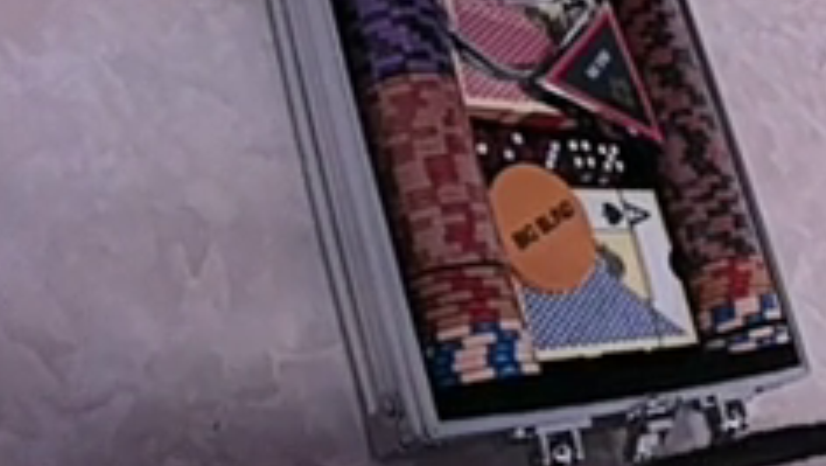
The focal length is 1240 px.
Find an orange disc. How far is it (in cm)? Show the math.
Location: (547, 225)
Endpoints: (526, 164), (564, 292)
Size in pixels = √((564 - 526)² + (292 - 164)²) = 134 px
True size ≈ 4.8 cm
Distance = focal length · true size / size in pixels = 1240 · 4.8 / 134 = 44.4 cm
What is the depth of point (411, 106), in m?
0.40
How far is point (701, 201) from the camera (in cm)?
49.4
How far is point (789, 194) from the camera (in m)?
0.61
